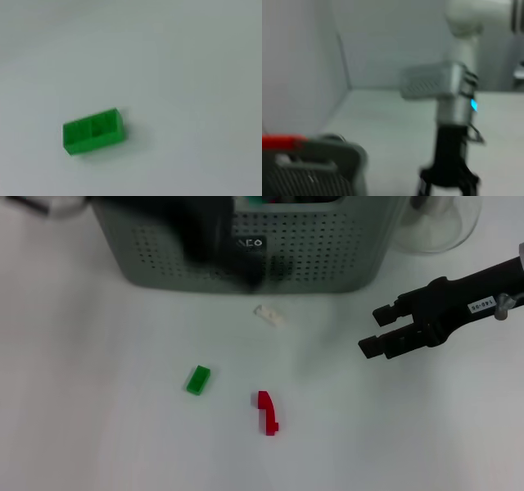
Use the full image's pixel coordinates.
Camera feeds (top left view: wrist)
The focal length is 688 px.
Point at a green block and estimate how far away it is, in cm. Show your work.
Position in the image: (92, 130)
Opposite edges: (63, 142), (123, 123)
Apparent size = √((123 − 63)² + (142 − 123)²) = 63 px
Physical size ≈ 3.5 cm
Depth = focal length × physical size ÷ apparent size = 688 × 3.5 ÷ 63 = 38.2 cm
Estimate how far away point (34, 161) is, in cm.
38.6
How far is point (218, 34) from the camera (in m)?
0.391
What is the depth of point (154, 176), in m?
0.347
